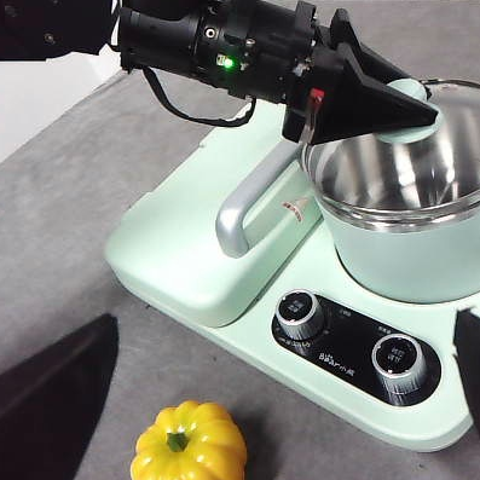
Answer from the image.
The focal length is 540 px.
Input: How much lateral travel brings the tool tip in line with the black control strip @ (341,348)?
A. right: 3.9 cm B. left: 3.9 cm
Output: A
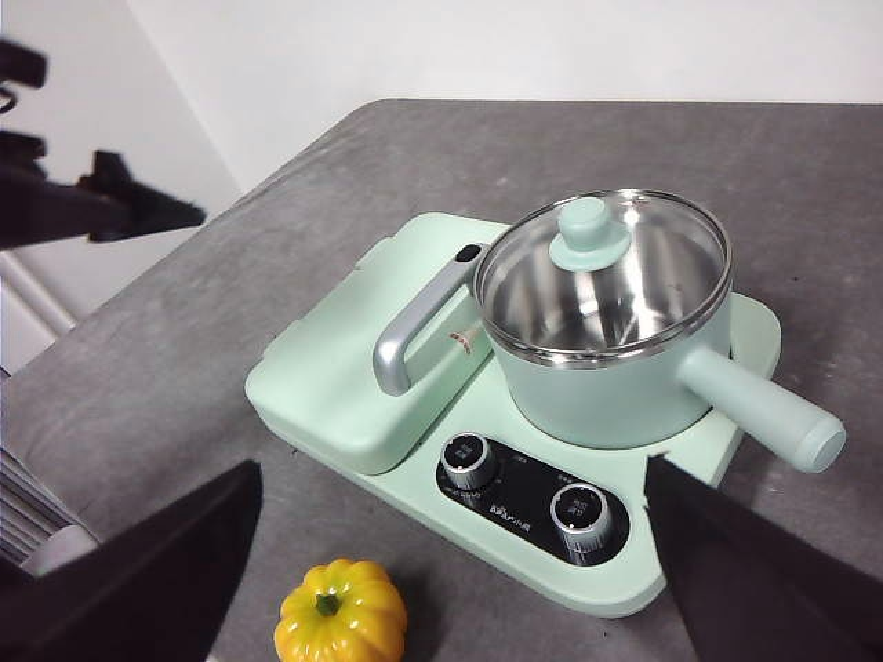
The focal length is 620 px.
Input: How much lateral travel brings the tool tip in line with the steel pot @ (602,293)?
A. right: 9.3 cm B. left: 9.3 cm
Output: A
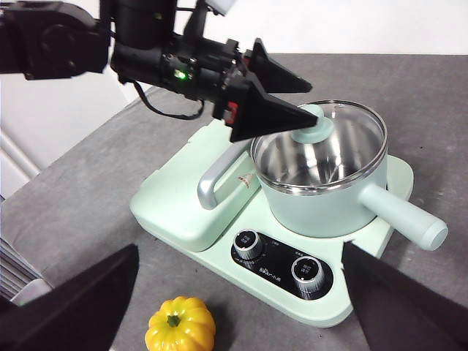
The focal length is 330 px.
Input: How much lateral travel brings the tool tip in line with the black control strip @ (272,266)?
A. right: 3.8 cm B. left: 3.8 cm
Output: A
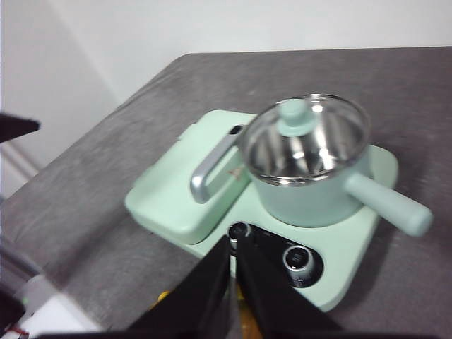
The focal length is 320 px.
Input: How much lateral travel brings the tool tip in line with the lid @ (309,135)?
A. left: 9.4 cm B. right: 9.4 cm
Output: B
